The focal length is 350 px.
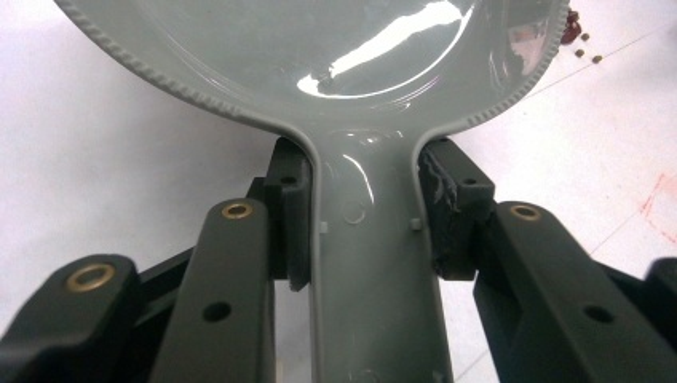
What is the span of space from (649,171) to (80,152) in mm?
310

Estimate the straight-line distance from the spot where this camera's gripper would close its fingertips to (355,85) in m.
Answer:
0.04

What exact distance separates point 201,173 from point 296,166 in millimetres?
82

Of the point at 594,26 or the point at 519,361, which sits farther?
the point at 594,26

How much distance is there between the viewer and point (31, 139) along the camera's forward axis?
141 millimetres

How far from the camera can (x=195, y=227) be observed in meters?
0.14

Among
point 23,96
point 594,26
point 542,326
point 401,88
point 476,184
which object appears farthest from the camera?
point 594,26

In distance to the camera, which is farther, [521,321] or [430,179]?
[430,179]

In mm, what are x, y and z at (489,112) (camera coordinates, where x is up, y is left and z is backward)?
(24, -46, -106)

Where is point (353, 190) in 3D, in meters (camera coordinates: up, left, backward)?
(0.000, -0.004, -0.096)

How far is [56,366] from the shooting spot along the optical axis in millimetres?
45

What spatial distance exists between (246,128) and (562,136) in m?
0.19

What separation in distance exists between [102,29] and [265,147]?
0.09 metres

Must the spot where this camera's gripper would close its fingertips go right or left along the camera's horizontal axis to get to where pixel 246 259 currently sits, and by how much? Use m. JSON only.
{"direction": "left", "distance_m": 0.021}

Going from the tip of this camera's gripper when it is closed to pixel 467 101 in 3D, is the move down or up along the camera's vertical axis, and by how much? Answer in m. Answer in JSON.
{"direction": "up", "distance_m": 0.025}

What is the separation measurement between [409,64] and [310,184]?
7.1cm

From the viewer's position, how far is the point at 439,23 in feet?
0.45

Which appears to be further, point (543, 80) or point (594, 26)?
point (594, 26)

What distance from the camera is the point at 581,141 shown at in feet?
0.70

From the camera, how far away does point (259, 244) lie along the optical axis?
66 mm

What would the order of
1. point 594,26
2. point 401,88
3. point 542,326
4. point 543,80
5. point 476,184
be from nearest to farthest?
point 542,326, point 476,184, point 401,88, point 543,80, point 594,26

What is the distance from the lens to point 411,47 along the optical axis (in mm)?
132

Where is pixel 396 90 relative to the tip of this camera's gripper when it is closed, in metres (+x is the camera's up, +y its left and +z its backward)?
(0.033, -0.017, -0.019)

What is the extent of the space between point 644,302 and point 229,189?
0.14 meters

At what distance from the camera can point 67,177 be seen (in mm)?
138

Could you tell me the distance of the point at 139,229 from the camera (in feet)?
0.45

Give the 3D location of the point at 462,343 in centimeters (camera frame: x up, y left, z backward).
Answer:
(-6.4, -5.2, -14.5)
